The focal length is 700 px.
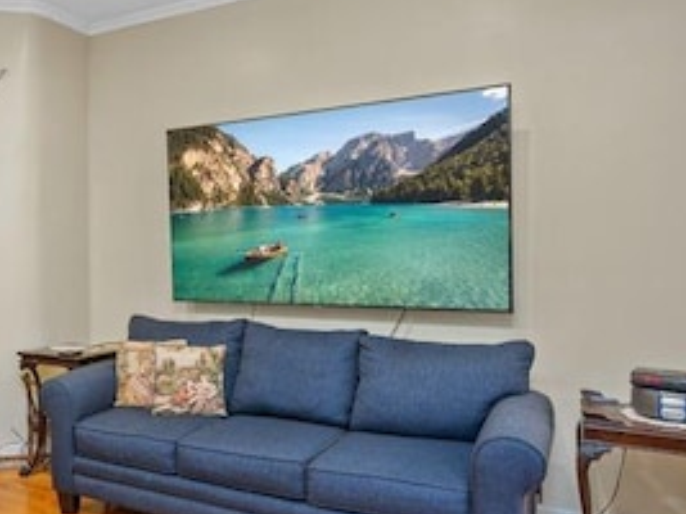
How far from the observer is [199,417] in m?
3.35

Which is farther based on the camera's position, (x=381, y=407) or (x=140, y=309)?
(x=140, y=309)

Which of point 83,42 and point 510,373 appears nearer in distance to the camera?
point 510,373

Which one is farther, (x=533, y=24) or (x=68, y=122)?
(x=68, y=122)

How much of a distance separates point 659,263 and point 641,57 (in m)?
0.87

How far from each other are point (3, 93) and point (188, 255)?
1.50 metres

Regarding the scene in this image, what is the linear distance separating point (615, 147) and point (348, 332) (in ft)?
4.58

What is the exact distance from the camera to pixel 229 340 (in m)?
3.66

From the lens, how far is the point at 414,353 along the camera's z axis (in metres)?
3.34

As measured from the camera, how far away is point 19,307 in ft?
12.8

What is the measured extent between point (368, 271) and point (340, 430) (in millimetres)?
832

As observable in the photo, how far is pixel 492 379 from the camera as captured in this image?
3192mm

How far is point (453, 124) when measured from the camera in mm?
3546

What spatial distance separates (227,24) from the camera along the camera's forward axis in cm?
405

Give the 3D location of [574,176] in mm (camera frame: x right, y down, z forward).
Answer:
(953, -357, 3477)

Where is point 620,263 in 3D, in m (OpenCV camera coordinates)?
(1.11, 0.03, 3.42)

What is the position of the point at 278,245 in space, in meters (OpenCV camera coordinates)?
(-0.38, -0.06, 3.88)

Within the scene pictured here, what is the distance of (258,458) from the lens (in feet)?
9.41

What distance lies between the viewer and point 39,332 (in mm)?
3962

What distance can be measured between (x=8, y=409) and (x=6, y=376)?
0.69 feet

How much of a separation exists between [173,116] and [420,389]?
2.18 metres
